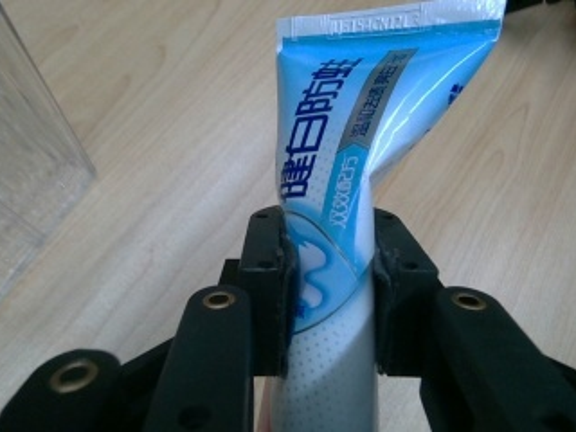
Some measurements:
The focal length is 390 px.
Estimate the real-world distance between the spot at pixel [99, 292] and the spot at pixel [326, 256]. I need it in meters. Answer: About 0.156 m
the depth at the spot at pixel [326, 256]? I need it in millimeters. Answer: About 85 mm
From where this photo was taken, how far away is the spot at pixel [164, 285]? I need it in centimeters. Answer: About 20.2 cm
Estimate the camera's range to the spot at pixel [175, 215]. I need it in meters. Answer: About 0.217 m
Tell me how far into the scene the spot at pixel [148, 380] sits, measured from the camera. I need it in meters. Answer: About 0.065 m
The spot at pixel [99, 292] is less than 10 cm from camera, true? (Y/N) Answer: N
